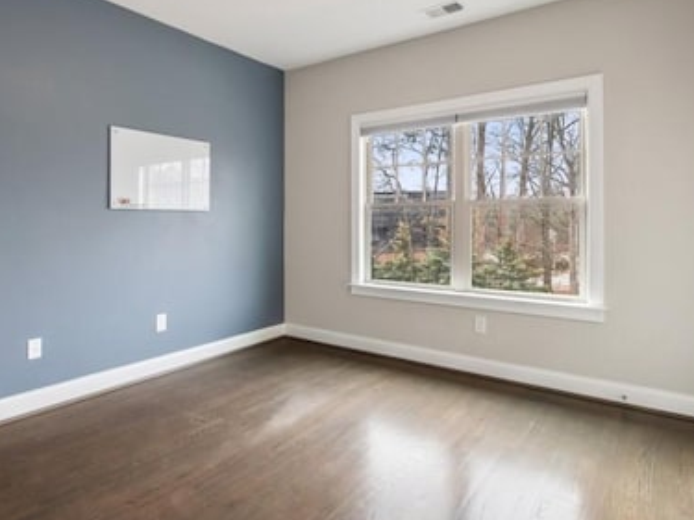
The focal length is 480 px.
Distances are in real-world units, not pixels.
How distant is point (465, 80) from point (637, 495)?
2862mm

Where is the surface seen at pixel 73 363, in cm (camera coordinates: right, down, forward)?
(-186, 69, 316)

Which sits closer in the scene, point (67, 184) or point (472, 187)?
point (67, 184)

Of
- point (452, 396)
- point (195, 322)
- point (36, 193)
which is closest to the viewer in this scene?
point (36, 193)

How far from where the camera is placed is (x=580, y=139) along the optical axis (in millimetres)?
3461

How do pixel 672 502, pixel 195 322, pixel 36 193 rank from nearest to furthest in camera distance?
pixel 672 502
pixel 36 193
pixel 195 322

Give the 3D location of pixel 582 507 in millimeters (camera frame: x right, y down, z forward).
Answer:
(967, 1025, 2208)

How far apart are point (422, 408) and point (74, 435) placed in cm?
209

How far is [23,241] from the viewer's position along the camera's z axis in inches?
112

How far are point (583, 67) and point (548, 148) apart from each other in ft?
1.91

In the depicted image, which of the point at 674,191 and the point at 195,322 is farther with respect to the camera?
the point at 195,322

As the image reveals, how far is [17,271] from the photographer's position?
2.82m

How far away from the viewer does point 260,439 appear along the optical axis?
108 inches

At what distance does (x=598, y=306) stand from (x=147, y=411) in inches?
119

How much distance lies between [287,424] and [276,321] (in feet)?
6.77

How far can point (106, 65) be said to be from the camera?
320 cm

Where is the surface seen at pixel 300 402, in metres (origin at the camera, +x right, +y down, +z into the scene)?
(-0.33, 0.93, 3.27)

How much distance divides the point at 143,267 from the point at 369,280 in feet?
6.59

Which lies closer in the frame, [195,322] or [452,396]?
[452,396]

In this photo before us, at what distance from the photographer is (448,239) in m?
4.10

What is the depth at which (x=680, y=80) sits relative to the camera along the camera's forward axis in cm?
303

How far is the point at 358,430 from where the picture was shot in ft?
9.50

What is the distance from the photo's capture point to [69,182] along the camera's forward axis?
3045 mm
